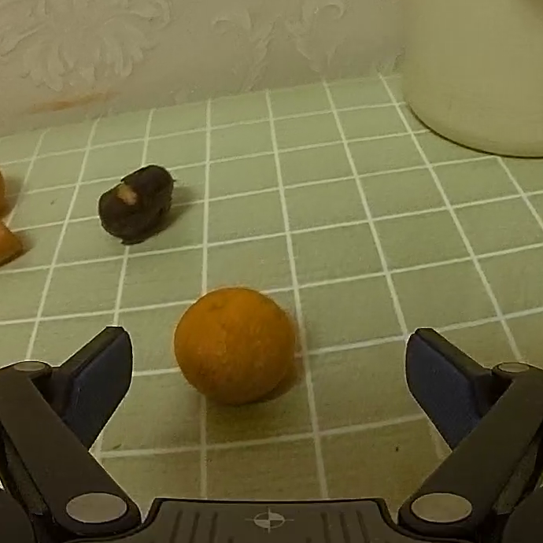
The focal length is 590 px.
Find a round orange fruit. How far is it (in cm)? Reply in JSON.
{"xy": [232, 340], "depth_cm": 18.2}
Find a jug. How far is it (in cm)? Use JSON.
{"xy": [521, 45], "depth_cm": 24.5}
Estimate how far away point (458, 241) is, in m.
0.25
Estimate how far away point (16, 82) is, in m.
0.39
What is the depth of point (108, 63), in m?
0.39
